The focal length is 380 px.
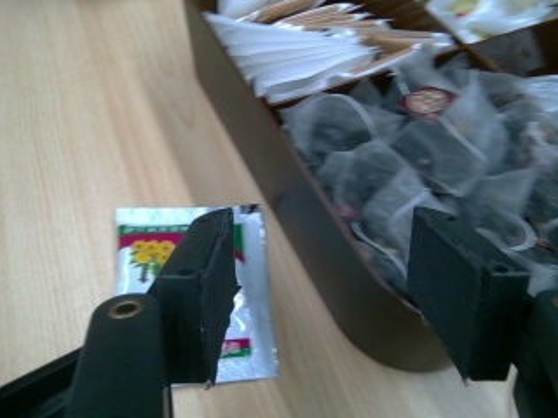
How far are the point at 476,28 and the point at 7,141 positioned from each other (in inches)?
10.91

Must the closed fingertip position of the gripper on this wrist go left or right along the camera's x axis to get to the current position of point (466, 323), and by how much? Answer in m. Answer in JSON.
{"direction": "right", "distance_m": 0.024}

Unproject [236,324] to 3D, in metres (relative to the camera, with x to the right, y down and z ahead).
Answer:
(-0.019, 0.051, 0.167)

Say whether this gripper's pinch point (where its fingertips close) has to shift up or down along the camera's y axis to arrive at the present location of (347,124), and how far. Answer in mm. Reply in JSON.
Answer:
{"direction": "up", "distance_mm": 43}

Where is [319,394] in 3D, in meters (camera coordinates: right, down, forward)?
(0.017, 0.076, 0.154)

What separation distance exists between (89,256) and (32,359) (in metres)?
0.047

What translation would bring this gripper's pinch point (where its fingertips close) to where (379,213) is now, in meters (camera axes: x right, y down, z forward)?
(0.026, -0.005, 0.032)

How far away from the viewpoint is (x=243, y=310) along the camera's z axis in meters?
0.171

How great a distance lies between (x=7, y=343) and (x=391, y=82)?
0.205 metres

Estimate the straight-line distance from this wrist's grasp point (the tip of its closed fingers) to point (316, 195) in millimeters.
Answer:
26

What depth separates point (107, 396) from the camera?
0.162 ft

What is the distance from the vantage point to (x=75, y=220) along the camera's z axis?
0.626 ft

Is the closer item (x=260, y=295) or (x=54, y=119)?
(x=260, y=295)

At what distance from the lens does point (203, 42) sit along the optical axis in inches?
7.94

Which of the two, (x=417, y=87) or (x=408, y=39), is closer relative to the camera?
(x=417, y=87)

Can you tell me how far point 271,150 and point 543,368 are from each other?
12.5cm

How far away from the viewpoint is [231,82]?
0.593 feet

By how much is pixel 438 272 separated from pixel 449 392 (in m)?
0.103

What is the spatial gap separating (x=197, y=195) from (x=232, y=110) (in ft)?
0.158

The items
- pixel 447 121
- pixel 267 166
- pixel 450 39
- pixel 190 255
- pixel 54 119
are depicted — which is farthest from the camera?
pixel 54 119

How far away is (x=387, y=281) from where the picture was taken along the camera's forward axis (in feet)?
0.412

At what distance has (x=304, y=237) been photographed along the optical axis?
16.5cm

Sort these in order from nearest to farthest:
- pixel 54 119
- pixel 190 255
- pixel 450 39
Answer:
pixel 190 255 → pixel 450 39 → pixel 54 119

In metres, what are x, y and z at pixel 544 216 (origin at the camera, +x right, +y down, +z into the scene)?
(0.107, 0.003, 0.148)

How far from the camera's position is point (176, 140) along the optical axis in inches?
8.69

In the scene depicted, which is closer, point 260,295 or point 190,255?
point 190,255

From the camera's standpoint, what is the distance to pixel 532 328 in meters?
0.064
